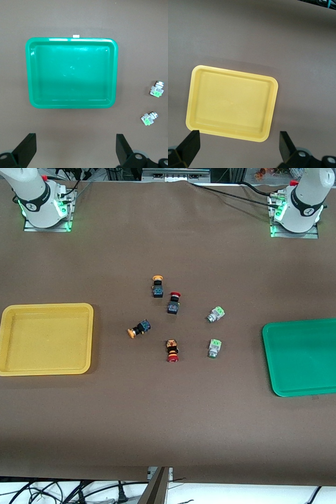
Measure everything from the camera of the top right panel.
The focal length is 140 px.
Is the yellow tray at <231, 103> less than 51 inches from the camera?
yes
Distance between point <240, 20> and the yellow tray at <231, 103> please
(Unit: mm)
329 millimetres
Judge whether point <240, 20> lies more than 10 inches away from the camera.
yes
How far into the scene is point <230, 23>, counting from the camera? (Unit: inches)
20.6 inches
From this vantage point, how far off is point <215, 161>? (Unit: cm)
57.2 centimetres
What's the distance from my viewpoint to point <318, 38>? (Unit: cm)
53.3 centimetres
